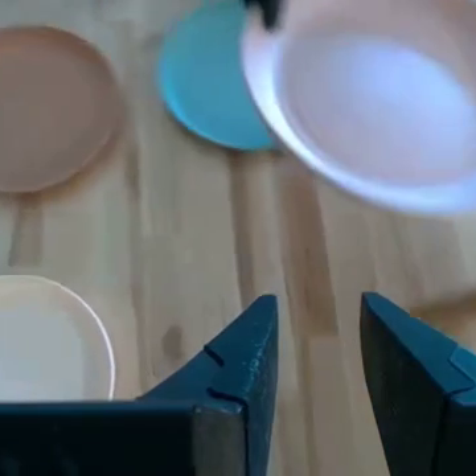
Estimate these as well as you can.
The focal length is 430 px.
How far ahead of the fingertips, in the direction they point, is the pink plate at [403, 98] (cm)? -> 19.5
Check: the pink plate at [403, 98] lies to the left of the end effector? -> No.
